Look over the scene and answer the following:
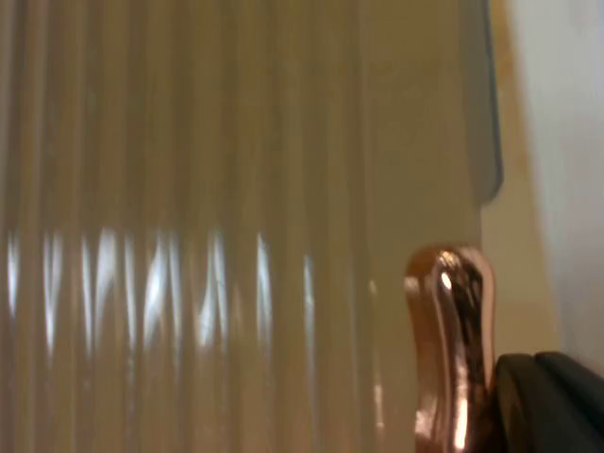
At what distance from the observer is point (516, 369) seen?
4.36 inches

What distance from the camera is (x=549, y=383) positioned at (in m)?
0.10

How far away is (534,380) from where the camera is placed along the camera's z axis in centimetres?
10.5

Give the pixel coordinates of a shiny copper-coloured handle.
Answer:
[452,349]

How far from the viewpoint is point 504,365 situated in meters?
0.11

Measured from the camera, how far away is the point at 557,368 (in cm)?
11.2
